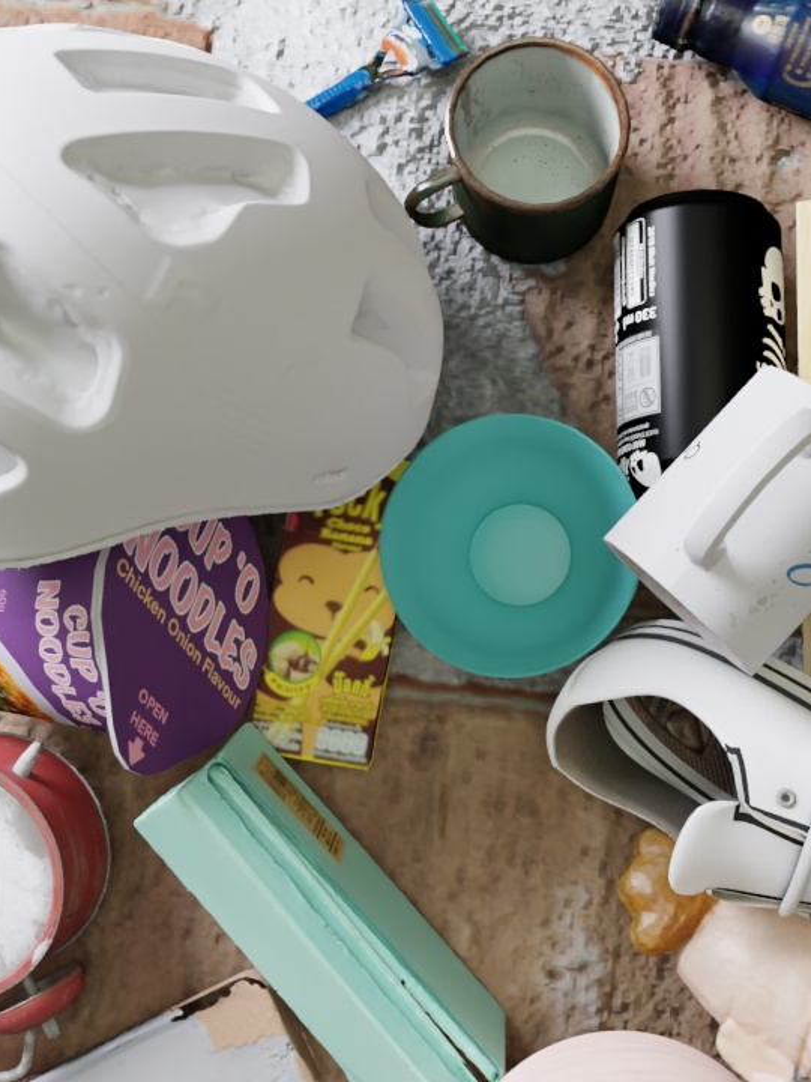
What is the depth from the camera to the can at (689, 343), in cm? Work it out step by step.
Opposite edges: (650, 199), (656, 481)
Actual size parallel to the image plane ~ 13.4 cm
Size in the image = sqrt((656 - 650)**2 + (481 - 199)**2) = 282 px
Focal length ~ 1380 px
Depth = focal length * actual size / size in the image = 1380 * 13.4 / 282 = 65.6 cm
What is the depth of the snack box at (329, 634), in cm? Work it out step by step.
Opposite edges: (405, 463), (356, 768)
Actual size parallel to the image plane ~ 14.8 cm
Size in the image = sqrt((405 - 356)**2 + (768 - 463)**2) = 309 px
Depth = focal length * actual size / size in the image = 1380 * 14.8 / 309 = 66.1 cm
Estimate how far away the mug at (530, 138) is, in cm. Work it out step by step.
Opposite edges: (577, 47), (490, 254)
Actual size parallel to the image plane ~ 10.8 cm
Size in the image = sqrt((577 - 490)**2 + (254 - 47)**2) = 225 px
Depth = focal length * actual size / size in the image = 1380 * 10.8 / 225 = 66.2 cm
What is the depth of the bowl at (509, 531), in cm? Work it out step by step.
Opposite edges: (507, 414), (507, 679)
Actual size parallel to the image plane ~ 12.5 cm
Size in the image = 679 - 414 = 265 px
Depth = focal length * actual size / size in the image = 1380 * 12.5 / 265 = 65.1 cm
